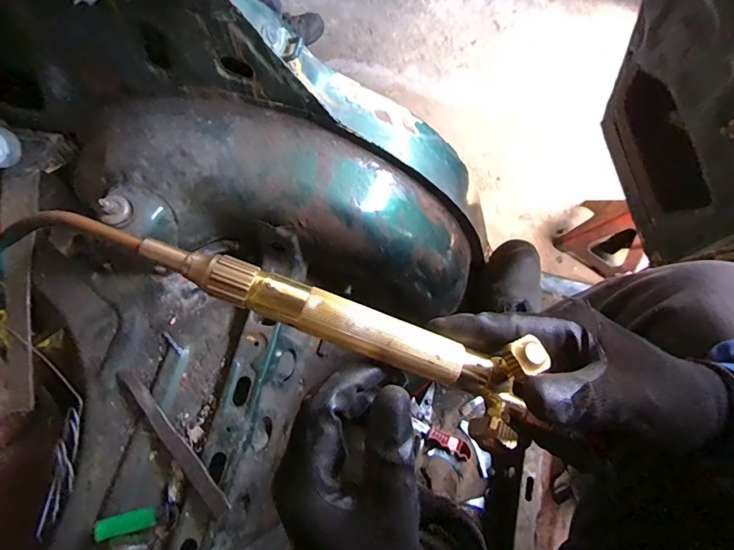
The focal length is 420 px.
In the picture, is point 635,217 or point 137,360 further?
point 635,217

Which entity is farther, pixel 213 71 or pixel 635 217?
pixel 635 217

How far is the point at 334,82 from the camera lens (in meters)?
0.57

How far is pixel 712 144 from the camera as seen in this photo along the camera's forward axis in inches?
26.58

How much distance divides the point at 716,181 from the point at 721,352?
54.3 centimetres

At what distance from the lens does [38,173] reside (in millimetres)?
674

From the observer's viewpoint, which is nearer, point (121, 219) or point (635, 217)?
point (121, 219)

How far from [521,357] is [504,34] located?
1860 millimetres

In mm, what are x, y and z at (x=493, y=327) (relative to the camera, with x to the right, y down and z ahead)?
(79, 32, 259)

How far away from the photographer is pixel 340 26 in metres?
1.71

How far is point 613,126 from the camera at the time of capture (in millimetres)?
913

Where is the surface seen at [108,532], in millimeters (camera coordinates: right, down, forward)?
(-310, 310, 520)

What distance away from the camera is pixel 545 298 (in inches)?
34.02

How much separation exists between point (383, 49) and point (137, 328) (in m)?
1.48

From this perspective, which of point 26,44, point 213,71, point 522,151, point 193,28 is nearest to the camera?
point 193,28

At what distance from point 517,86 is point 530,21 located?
1.104 ft

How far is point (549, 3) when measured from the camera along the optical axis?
5.700 feet

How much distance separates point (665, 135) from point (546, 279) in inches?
13.57

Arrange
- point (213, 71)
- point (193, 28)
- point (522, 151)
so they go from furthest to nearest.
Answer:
point (522, 151), point (213, 71), point (193, 28)

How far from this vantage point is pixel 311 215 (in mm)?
533

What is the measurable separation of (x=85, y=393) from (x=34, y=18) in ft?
1.52

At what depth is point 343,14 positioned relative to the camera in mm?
1738

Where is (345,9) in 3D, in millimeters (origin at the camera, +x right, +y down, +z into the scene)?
(-85, -1103, 1752)
